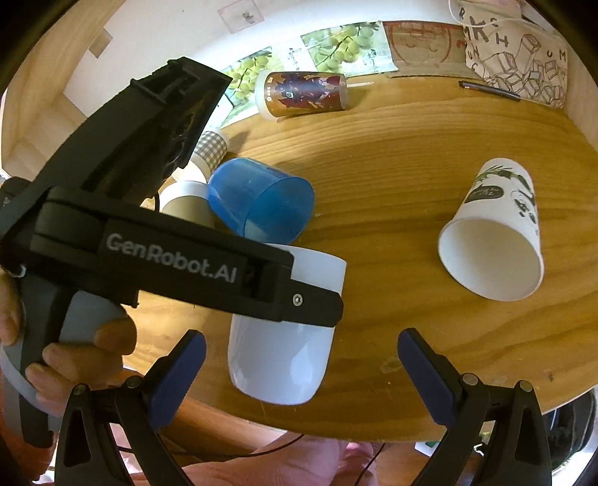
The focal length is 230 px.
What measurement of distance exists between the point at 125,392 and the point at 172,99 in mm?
111

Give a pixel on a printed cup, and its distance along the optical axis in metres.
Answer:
[303,95], 0.246 metres

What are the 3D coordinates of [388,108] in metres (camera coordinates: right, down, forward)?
(0.113, -0.204, 0.242)

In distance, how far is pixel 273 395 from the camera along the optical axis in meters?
0.11

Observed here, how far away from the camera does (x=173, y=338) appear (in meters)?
0.21

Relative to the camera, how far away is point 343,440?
0.413ft

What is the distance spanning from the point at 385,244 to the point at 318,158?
132 mm

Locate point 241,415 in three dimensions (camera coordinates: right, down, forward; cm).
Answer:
(-5.0, 12.5, 15.6)

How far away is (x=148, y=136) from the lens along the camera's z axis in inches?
2.40

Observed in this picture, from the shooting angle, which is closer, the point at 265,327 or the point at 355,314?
the point at 265,327

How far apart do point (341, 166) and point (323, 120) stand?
0.11 m

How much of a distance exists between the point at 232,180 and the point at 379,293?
0.501ft

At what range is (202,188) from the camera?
21.9cm

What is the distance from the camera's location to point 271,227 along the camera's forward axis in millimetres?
184

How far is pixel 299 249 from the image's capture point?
0.12m

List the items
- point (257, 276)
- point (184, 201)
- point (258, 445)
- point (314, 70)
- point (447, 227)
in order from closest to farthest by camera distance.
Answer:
point (257, 276), point (447, 227), point (184, 201), point (314, 70), point (258, 445)

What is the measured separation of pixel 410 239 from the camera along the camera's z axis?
165 millimetres

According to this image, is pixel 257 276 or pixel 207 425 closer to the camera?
pixel 257 276
